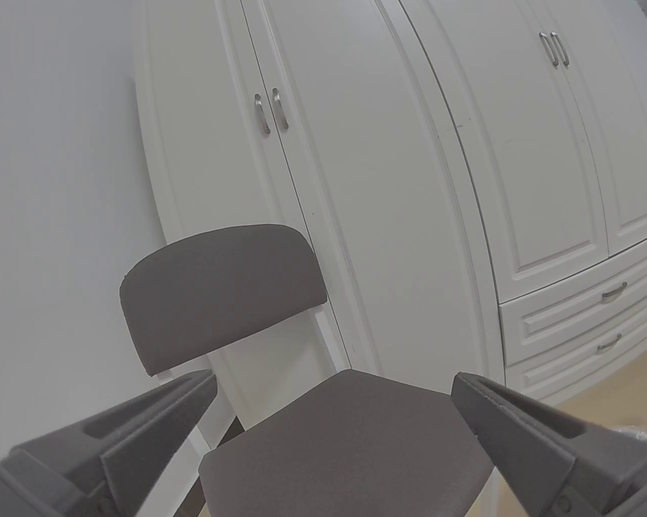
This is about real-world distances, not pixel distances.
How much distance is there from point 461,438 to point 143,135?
0.985 meters

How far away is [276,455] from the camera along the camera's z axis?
34.6cm

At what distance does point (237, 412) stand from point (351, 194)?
715 millimetres

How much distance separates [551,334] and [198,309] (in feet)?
2.781

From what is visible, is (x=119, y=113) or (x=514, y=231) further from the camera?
(x=119, y=113)

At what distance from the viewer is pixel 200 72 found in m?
0.573

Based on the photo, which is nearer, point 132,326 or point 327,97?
point 132,326

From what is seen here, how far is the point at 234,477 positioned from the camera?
311 mm

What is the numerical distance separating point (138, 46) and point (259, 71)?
1.625ft

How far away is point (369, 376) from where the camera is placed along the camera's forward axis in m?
0.502

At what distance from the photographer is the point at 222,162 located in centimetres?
60.5

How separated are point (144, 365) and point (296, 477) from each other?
11.59 inches

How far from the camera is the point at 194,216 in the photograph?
0.639m

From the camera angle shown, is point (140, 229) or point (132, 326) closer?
point (132, 326)

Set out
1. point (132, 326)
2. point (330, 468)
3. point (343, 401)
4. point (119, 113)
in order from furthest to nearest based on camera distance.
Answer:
point (119, 113) > point (343, 401) > point (132, 326) > point (330, 468)

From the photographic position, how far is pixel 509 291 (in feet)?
1.829

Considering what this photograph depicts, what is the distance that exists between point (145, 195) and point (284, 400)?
88.3 centimetres

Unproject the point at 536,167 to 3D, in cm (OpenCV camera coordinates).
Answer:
(51.8, -22.0, 49.9)

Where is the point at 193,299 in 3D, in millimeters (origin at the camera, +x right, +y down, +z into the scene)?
(-224, 71, 420)

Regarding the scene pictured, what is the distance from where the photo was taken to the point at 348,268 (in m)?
0.605

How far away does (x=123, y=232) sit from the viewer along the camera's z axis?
0.738m

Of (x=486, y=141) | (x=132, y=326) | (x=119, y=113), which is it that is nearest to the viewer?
(x=132, y=326)

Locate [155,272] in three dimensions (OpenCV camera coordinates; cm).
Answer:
(-28.3, 2.4, 39.7)
